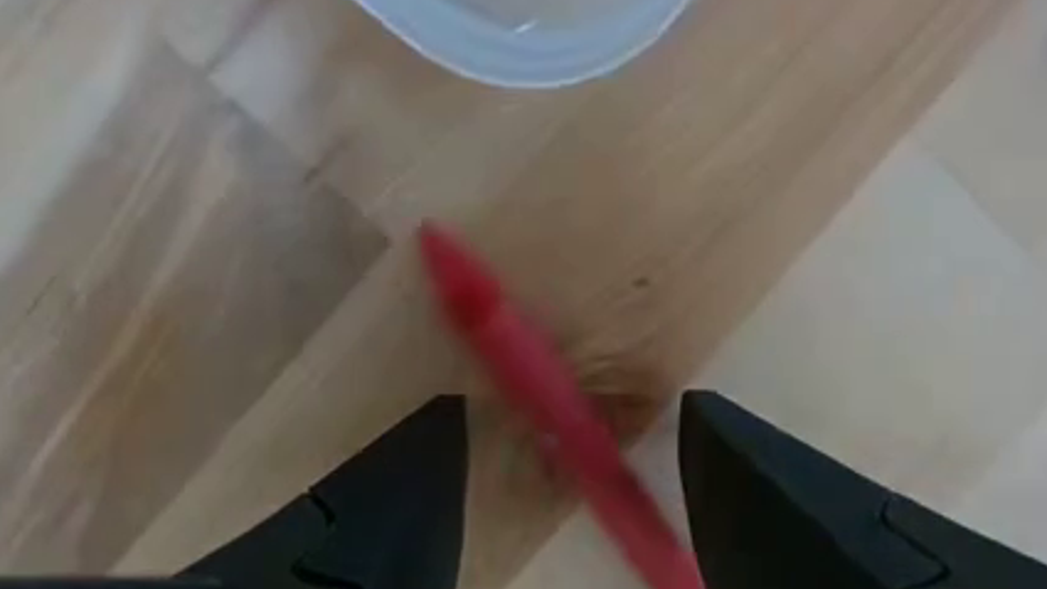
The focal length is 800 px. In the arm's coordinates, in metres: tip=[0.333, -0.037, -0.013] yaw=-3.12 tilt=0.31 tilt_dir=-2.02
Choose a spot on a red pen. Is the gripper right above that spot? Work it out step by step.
Red pen: at (562, 437)
Going straight down, the gripper lands at: (579, 432)
Error right in the picture ≈ -0.003 m
Error up in the picture ≈ 0.001 m
Picture right, in the arm's axes = (cos(yaw), sin(yaw)) = (cos(-3.12), sin(-3.12)) = (-1.000, -0.022)
Picture up, in the arm's axes = (-sin(yaw), cos(yaw)) = (0.022, -1.000)
Move = error right * picture right + error up * picture up = -0.003 * (-1.000, -0.022) + 0.001 * (0.022, -1.000) = (0.003, -0.001) m
New position = tip + move = (0.333, -0.037) + (0.003, -0.001) = (0.336, -0.038) m
Length of the move = sqrt(0.003^2 + (-0.001)^2) = 0.003 m
Lined up (within 0.02 m)? 0.003 < 0.02, so yes
